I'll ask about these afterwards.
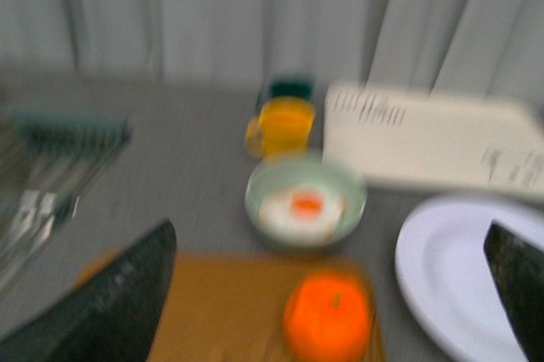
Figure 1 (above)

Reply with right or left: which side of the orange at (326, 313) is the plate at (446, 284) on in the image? Right.
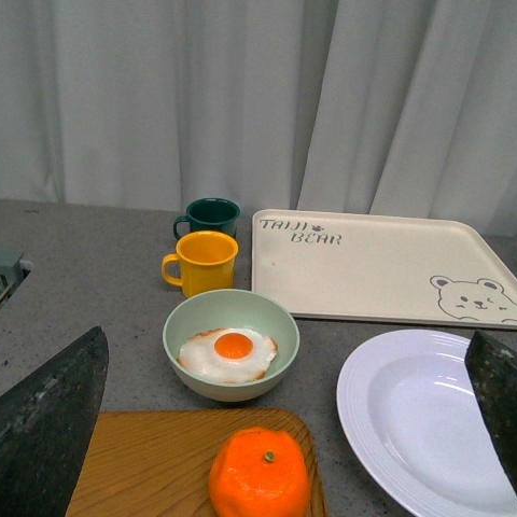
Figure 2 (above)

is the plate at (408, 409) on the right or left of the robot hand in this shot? Right.
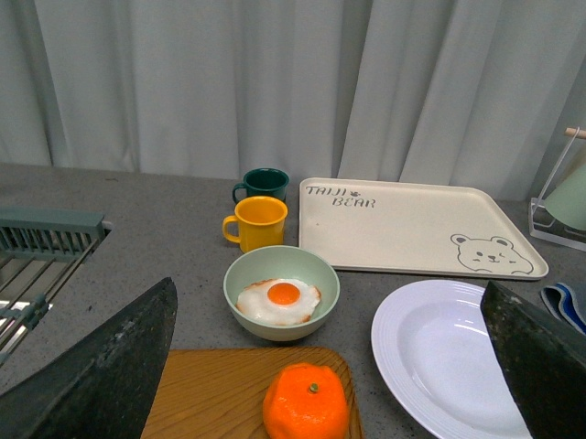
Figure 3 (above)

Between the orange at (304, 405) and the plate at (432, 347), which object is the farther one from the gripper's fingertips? The plate.
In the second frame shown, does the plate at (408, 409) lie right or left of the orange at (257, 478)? Right.
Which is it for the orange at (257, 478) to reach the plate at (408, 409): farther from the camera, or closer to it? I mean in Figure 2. Farther.
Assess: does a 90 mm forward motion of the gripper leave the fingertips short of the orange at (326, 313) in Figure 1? Yes.
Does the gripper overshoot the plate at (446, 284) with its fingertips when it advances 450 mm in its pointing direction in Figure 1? Yes.
